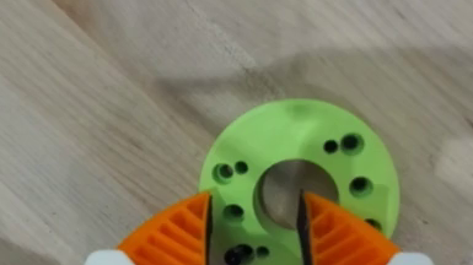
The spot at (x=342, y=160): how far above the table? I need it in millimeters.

Measured up from the table, the spot at (x=342, y=160) is at 33 millimeters.

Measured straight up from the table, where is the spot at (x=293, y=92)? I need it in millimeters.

The spot at (x=293, y=92) is 0 millimeters above the table.

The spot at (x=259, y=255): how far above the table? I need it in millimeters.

Measured up from the table, the spot at (x=259, y=255) is at 30 millimeters.

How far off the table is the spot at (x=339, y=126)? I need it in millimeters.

Measured up from the table, the spot at (x=339, y=126) is at 32 millimeters.

